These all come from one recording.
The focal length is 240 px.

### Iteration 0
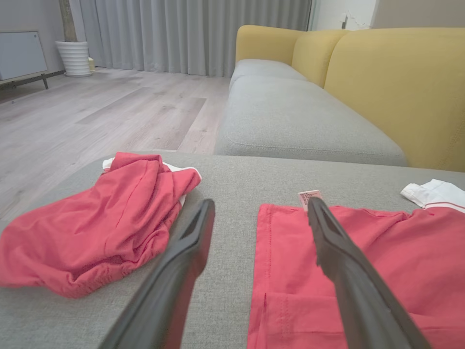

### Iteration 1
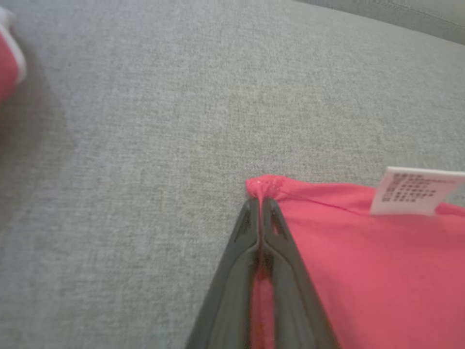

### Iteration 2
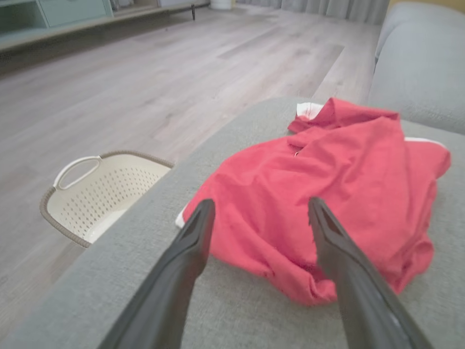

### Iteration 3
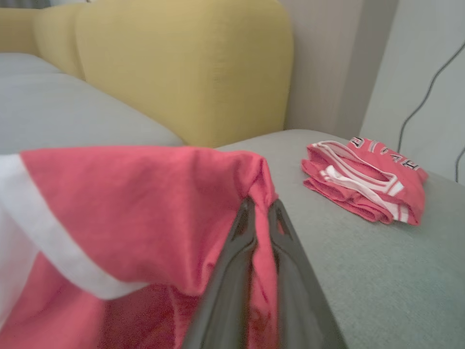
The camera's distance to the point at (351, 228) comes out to 0.276m.
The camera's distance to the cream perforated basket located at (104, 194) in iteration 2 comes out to 0.645m.
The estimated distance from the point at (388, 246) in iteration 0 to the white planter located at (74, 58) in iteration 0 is 3.613m.
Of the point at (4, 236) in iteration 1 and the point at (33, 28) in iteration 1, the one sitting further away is the point at (33, 28) in iteration 1.
